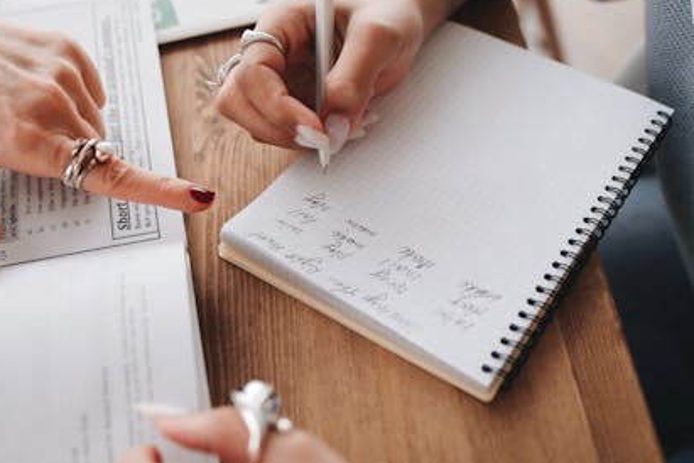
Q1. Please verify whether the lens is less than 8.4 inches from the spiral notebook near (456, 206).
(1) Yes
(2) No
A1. 2

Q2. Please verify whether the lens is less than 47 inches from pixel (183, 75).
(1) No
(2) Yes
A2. 2

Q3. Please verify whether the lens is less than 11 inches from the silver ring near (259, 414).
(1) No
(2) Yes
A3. 1

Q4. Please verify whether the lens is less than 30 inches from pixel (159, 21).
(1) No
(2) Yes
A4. 2

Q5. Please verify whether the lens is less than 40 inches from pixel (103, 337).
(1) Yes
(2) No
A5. 1

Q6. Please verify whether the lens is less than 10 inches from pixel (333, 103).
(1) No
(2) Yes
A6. 1

